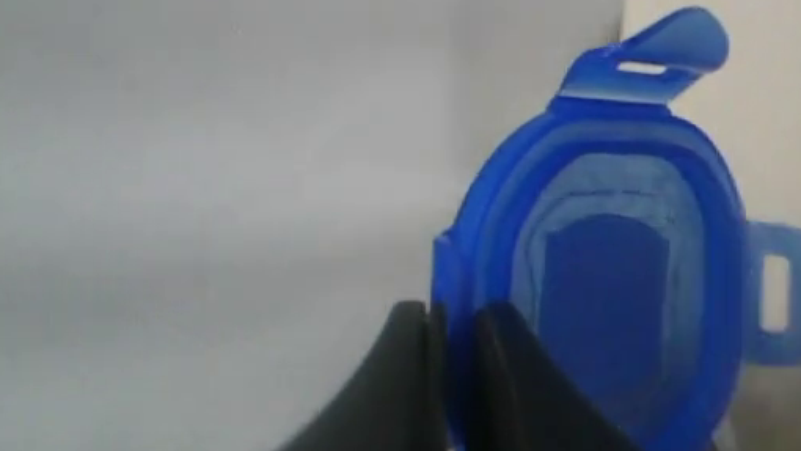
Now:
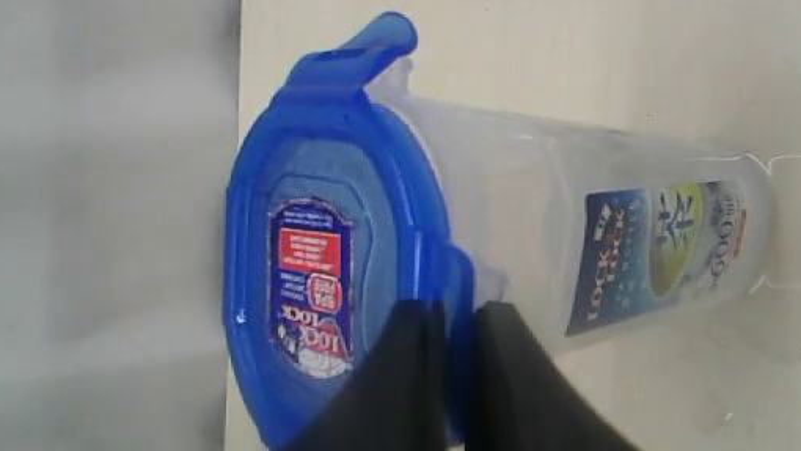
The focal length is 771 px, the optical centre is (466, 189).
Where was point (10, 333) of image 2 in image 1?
[417, 166]
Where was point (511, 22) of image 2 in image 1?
out of view
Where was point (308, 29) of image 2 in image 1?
out of view
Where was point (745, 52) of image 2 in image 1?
out of view
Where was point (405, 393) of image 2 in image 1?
on the gripper
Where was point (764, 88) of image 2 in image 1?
out of view
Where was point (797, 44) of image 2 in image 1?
out of view
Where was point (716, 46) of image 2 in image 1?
out of view
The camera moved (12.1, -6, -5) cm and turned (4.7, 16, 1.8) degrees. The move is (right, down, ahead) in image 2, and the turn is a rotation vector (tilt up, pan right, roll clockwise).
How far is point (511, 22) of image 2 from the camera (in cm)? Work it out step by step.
In image 1: out of view, so can't triangulate
Depth ~ 35.5 cm
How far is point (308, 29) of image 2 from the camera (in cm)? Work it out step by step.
In image 1: out of view, so can't triangulate
Depth ~ 47.6 cm
